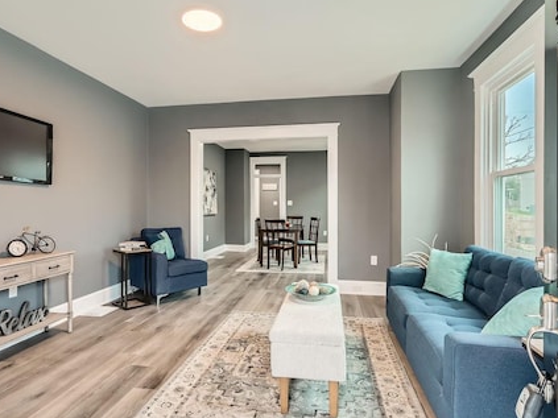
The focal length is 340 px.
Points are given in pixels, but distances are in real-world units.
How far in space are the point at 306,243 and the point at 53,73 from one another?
4.72 metres

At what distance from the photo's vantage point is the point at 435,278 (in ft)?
9.44

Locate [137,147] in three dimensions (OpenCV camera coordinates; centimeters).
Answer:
(-201, -89, 471)

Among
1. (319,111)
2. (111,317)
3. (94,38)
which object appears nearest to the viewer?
(94,38)

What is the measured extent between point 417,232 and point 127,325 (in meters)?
3.19

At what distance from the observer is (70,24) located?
2651 mm

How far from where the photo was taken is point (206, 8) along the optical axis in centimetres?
246

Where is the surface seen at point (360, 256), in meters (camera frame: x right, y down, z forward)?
(1.10, 0.64, 4.56)

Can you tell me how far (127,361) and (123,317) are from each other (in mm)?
1109

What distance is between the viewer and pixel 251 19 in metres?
2.62

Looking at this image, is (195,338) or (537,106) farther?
(195,338)

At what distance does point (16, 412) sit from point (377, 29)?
3657 mm

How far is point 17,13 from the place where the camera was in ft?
8.17

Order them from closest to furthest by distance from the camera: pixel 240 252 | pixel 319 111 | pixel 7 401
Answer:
1. pixel 7 401
2. pixel 319 111
3. pixel 240 252

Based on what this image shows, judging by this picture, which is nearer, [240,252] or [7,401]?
[7,401]

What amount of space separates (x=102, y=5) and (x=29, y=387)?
267 centimetres

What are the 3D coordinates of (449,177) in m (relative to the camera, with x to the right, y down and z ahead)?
(1.86, -0.35, 3.72)

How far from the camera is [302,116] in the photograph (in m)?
4.61

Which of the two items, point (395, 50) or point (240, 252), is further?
point (240, 252)

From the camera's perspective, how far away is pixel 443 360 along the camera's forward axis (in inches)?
65.1

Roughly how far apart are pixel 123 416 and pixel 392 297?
7.16 feet

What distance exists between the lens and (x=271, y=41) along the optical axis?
9.77 feet

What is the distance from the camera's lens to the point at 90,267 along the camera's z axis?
378cm
